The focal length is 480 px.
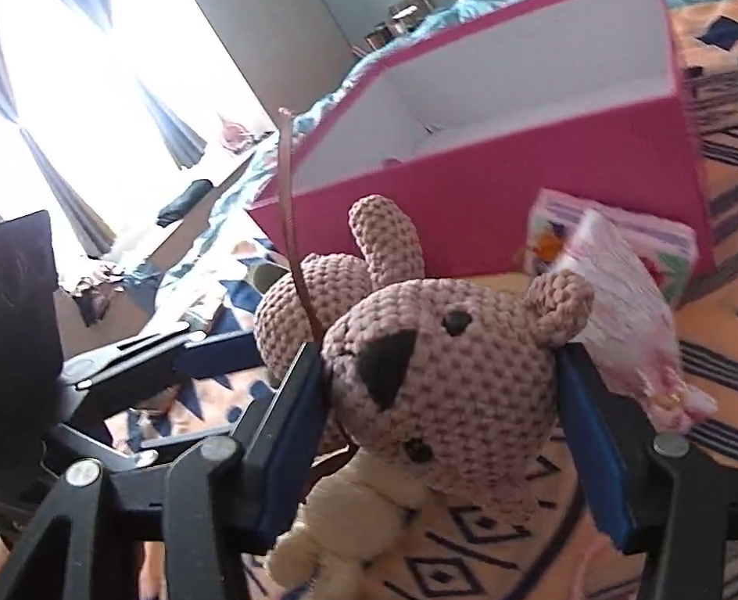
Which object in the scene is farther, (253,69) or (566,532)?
(253,69)

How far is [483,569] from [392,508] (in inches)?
1.98

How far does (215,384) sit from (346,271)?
12.40 inches

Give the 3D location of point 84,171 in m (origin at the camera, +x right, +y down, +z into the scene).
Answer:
(-1.516, -0.600, 2.145)

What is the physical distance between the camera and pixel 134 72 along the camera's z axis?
86.24 inches

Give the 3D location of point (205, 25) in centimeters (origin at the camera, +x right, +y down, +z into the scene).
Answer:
(-93.4, -141.8, 218.1)

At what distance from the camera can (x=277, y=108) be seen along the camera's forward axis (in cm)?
252.7

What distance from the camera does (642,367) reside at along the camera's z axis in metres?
0.155

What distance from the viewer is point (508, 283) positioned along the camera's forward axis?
256mm

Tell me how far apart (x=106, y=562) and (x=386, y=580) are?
17.5 cm

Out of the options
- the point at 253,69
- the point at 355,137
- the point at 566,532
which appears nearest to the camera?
the point at 566,532

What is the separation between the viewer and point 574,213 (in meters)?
0.186

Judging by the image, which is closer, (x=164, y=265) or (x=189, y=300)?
(x=189, y=300)

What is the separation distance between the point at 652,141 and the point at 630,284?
59 mm

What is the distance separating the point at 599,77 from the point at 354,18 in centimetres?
278.6

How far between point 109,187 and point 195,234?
581mm

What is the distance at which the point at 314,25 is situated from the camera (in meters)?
2.628

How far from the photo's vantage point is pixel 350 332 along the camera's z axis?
0.351 feet

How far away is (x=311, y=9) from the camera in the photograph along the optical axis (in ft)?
8.540

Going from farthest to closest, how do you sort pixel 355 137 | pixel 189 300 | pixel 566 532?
pixel 189 300, pixel 355 137, pixel 566 532

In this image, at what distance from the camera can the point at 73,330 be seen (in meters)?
1.908

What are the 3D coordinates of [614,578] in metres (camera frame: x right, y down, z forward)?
(0.087, 0.111, 0.144)

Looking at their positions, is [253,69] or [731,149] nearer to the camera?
[731,149]
